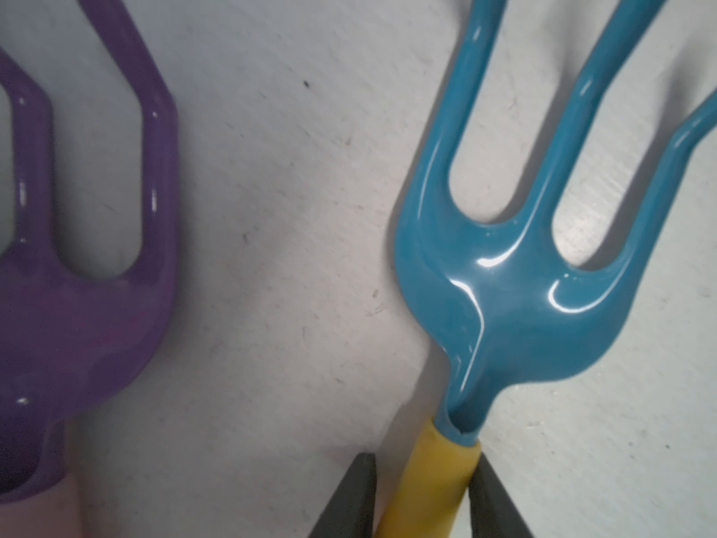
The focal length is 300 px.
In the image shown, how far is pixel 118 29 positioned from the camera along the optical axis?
0.084m

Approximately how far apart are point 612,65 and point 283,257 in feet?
0.325

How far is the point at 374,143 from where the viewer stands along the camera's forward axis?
8.3cm

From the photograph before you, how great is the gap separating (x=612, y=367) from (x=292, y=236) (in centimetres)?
10.3

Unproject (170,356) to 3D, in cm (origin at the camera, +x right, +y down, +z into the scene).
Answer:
(-5.3, 2.4, 9.3)

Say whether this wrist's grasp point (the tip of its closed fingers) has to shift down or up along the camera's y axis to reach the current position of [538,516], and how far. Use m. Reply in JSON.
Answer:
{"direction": "down", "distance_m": 0.022}

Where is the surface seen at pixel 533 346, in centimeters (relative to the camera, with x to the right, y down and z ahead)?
(5.0, 2.1, 7.9)

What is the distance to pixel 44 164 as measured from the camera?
87 mm

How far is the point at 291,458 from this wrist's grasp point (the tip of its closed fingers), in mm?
33

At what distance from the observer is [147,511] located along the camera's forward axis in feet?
0.322

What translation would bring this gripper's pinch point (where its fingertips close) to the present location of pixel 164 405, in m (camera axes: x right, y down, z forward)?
(-0.069, -0.016, 0.003)

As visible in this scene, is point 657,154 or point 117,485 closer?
point 657,154

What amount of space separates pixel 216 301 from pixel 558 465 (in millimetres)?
115

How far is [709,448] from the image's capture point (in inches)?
3.25

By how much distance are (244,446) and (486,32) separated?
0.128 m

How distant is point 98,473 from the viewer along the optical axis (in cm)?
9.8

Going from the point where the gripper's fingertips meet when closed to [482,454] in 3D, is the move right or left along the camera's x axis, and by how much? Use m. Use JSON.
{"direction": "right", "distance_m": 0.024}

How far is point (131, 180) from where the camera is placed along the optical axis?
89mm

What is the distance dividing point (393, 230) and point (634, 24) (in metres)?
0.075

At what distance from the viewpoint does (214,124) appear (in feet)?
0.283

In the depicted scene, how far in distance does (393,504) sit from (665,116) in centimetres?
12.6

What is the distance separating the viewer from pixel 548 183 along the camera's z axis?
0.251ft

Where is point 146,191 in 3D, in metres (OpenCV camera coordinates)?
(-0.054, -0.019, 0.087)

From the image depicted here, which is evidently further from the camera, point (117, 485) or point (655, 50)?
point (117, 485)
